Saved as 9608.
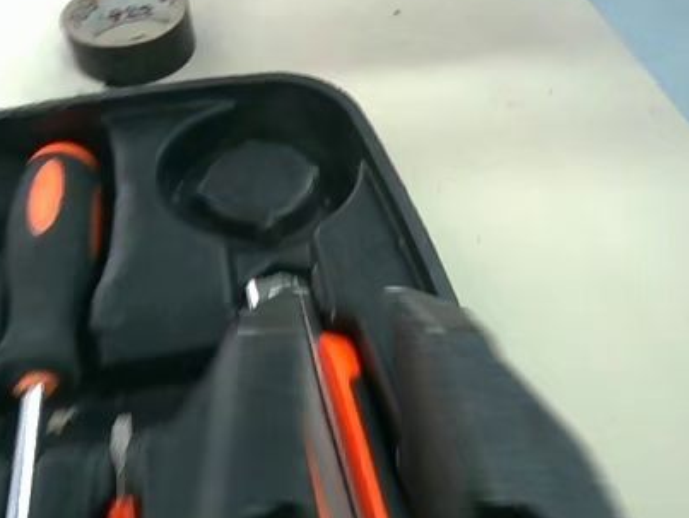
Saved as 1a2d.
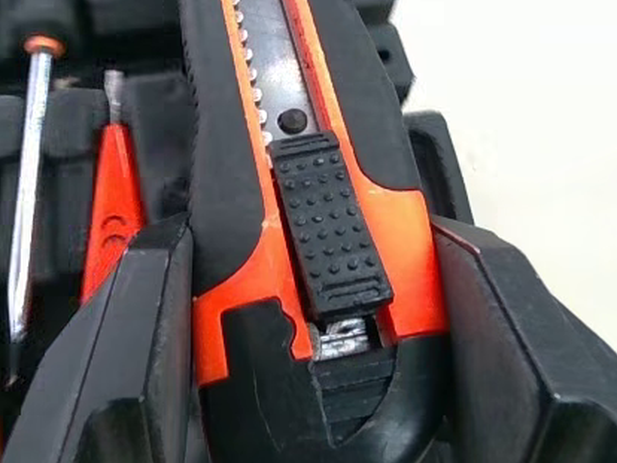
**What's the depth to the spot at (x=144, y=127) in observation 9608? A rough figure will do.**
20cm.

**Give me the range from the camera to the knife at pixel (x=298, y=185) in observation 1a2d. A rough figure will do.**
9cm.

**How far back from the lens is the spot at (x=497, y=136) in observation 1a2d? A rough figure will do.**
17cm.

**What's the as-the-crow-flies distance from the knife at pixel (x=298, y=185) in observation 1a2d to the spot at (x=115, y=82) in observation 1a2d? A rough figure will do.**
9cm.

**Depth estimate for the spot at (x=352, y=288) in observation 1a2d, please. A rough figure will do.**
8cm.

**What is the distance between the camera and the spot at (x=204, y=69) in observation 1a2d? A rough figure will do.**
10cm.

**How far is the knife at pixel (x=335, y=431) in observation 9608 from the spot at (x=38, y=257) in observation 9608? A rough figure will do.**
9cm.

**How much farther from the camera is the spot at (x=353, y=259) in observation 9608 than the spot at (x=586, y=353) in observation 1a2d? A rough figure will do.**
11cm.

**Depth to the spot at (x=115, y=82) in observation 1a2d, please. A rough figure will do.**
15cm.

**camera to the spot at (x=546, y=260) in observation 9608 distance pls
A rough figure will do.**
20cm.

